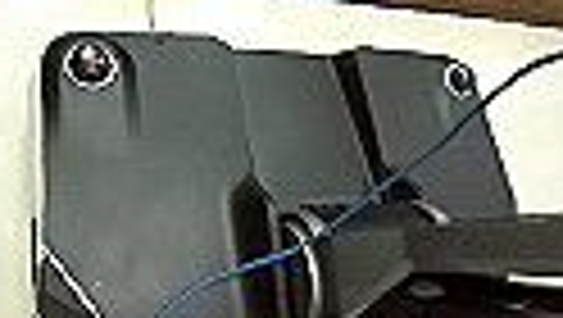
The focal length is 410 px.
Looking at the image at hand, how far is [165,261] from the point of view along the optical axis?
0.42 m

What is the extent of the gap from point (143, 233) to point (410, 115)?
1.390 feet

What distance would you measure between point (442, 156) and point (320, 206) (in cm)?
27.5

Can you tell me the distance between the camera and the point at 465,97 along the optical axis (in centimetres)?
69.6

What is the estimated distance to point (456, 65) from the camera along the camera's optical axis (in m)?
0.70

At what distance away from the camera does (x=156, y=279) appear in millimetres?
413

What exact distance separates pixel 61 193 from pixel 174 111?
0.15 m

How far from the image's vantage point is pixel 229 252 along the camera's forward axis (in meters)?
0.45

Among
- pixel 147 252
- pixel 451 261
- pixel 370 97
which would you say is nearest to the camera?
pixel 451 261

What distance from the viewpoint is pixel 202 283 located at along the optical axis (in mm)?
421

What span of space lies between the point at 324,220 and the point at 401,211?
0.295 feet

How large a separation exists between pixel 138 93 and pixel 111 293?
0.22 m

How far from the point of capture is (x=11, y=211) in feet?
1.77

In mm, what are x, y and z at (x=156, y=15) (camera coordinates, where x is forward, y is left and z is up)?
(789, 243, 278)

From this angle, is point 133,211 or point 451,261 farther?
point 133,211

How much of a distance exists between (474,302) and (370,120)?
0.32 meters

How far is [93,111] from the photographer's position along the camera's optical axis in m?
0.44

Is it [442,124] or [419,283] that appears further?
[442,124]

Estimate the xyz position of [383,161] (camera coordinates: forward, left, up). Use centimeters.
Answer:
(58.8, -14.0, -0.4)

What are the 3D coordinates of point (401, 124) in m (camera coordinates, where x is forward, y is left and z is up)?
(0.621, -0.174, 0.049)

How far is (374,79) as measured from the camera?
24.67 inches

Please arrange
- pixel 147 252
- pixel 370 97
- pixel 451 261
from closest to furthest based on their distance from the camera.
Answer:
1. pixel 451 261
2. pixel 147 252
3. pixel 370 97

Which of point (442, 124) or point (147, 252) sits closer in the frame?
point (147, 252)
